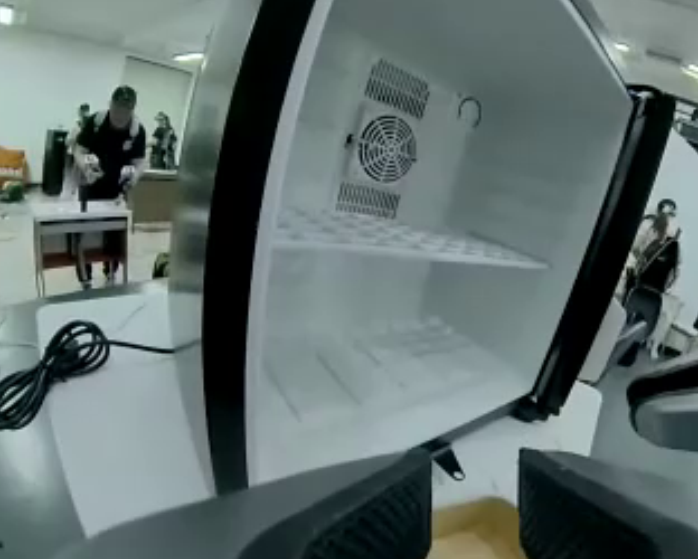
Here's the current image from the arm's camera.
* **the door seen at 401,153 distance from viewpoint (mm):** 399
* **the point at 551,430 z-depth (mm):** 395
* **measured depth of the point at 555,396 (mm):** 392
